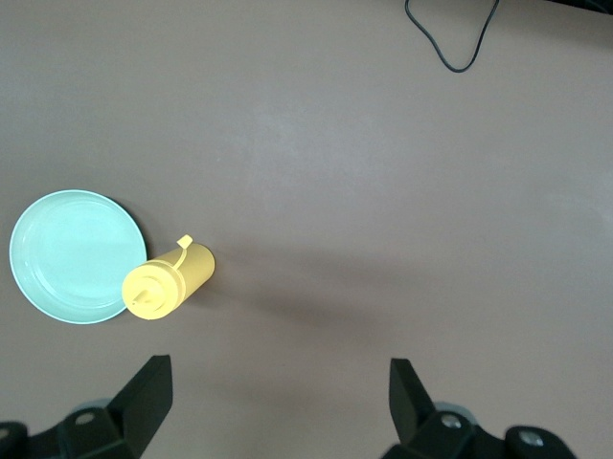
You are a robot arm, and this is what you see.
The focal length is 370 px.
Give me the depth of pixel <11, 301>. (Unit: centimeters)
approximately 56.6 cm
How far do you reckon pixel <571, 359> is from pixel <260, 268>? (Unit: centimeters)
approximately 51.3 cm
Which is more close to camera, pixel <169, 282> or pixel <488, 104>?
pixel <169, 282>
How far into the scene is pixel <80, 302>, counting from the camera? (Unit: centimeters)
approximately 55.9 cm
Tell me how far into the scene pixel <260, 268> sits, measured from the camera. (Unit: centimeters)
approximately 56.3 cm
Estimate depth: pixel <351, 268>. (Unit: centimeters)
approximately 56.3 cm
